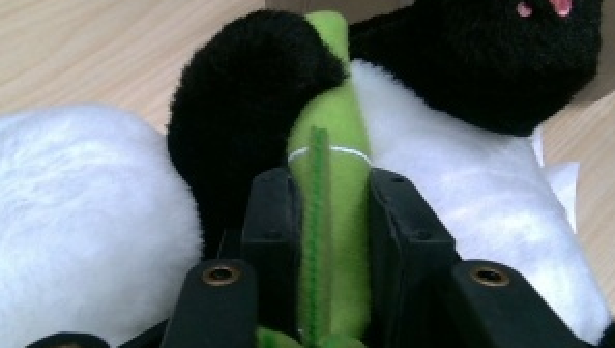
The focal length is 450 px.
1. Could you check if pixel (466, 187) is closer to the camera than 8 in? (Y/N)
Y
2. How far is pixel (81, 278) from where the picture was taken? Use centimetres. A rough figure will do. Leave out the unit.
8
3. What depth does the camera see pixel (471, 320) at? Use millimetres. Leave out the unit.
61
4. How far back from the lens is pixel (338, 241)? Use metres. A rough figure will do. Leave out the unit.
0.09
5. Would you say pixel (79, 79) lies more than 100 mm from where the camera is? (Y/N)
Y
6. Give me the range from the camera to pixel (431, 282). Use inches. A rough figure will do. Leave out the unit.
3
